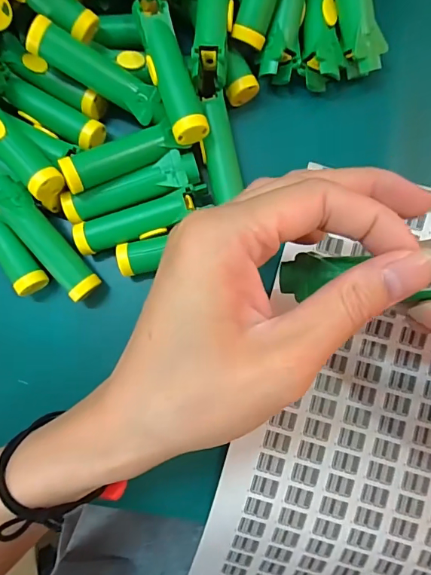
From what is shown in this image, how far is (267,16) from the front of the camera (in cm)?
23.3

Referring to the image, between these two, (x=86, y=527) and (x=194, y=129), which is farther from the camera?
(x=86, y=527)

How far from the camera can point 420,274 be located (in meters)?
0.141

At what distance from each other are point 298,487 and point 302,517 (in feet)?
0.055

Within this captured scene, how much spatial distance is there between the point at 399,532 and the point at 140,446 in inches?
6.99

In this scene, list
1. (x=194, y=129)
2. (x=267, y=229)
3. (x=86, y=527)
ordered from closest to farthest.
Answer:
(x=267, y=229) < (x=194, y=129) < (x=86, y=527)

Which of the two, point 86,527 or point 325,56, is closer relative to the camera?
point 325,56

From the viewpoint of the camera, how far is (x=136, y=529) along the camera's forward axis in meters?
0.361

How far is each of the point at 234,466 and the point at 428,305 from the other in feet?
0.457

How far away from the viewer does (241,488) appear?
237 millimetres

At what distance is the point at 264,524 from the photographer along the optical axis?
0.239m

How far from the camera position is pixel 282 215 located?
13.8cm

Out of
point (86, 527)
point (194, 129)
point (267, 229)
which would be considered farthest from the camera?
point (86, 527)

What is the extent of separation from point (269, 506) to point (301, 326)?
151 millimetres

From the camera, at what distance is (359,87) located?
255 millimetres

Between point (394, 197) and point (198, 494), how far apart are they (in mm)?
189

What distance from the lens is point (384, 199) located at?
16.5 cm

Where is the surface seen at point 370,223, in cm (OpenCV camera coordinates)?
(5.5, -2.3, 14.9)

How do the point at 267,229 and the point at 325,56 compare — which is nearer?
the point at 267,229

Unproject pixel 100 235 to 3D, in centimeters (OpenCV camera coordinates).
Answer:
(-6.6, -3.0, 24.3)

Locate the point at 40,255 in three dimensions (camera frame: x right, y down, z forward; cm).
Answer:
(-10.0, -1.8, 23.9)

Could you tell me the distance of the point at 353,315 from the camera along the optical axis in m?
0.138

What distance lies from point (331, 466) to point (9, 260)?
220 millimetres
